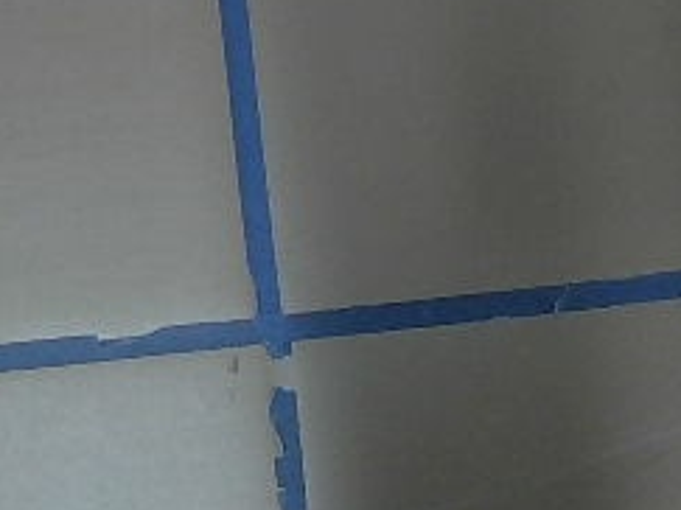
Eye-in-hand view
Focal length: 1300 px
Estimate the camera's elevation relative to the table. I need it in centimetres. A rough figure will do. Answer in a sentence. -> The camera is at 47 centimetres.
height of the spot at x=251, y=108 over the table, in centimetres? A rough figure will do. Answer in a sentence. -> Its height is 0 centimetres.
